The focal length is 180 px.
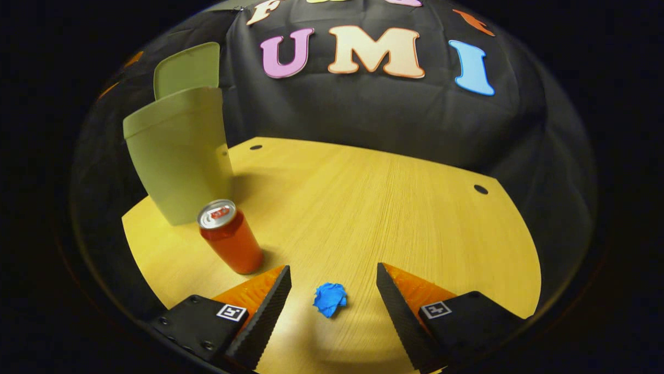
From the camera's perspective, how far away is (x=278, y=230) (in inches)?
10.32

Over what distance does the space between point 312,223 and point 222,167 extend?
0.706 ft

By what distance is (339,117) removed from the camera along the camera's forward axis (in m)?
0.619

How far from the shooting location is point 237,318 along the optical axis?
0.054m

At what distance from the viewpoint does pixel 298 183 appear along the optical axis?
0.394m

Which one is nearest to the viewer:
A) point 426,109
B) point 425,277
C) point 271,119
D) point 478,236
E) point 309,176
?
point 425,277

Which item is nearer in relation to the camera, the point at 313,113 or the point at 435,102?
the point at 435,102

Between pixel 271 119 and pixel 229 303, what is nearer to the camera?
pixel 229 303

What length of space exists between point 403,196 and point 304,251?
23.9cm

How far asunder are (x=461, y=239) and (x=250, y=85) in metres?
0.956

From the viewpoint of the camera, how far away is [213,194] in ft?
0.897

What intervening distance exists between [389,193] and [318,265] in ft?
0.755

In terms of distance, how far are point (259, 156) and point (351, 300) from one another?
0.530 m

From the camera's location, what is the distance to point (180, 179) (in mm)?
220

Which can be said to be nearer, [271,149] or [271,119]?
[271,149]

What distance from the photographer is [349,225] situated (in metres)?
0.277

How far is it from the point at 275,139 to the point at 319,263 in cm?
67.2

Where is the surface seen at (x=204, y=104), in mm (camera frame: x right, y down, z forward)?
(-198, -157, 205)

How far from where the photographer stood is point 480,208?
1.047ft

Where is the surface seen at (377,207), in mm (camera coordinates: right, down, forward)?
(83, 40, 320)

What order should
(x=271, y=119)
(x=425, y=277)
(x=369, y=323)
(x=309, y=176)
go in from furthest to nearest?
(x=271, y=119) > (x=309, y=176) > (x=425, y=277) > (x=369, y=323)

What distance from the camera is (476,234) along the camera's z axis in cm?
24.8

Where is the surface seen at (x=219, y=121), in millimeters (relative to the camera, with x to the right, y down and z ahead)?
(-215, -152, 281)
